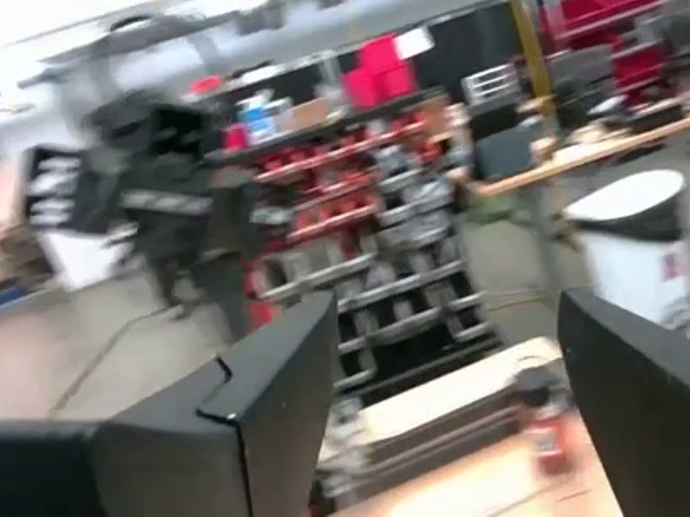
<question>What does the seasoning jar measure across?
(1) 4.9 cm (2) 2.9 cm</question>
<answer>(1) 4.9 cm</answer>
<question>The seasoning jar, length end to end?
(1) 7.8 cm (2) 11.5 cm (3) 24.5 cm (4) 16.8 cm</question>
<answer>(2) 11.5 cm</answer>
